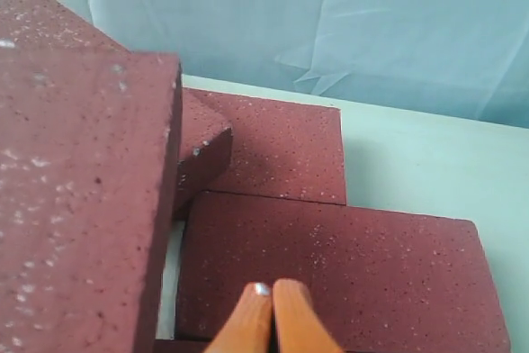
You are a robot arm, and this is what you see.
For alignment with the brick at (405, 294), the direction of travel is right.
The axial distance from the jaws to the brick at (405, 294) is 7 inches.
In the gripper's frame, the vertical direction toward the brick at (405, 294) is down.
